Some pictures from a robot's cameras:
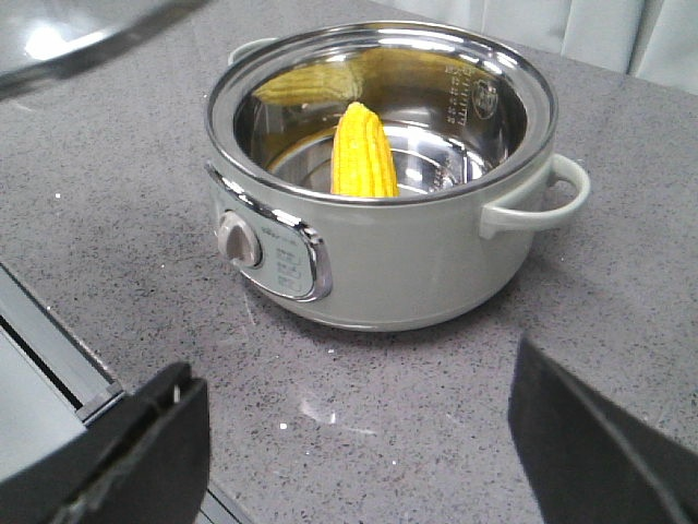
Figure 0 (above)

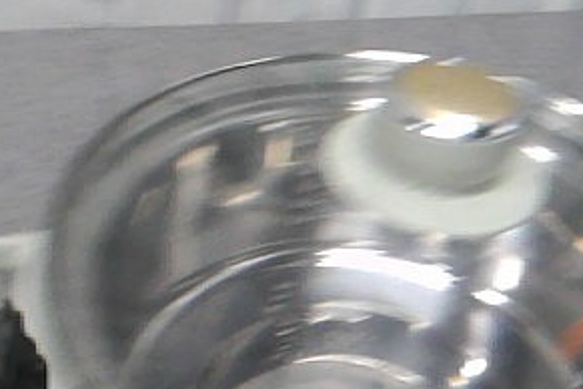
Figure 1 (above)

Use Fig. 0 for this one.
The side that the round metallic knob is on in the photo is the left.
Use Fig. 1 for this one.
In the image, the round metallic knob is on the right.
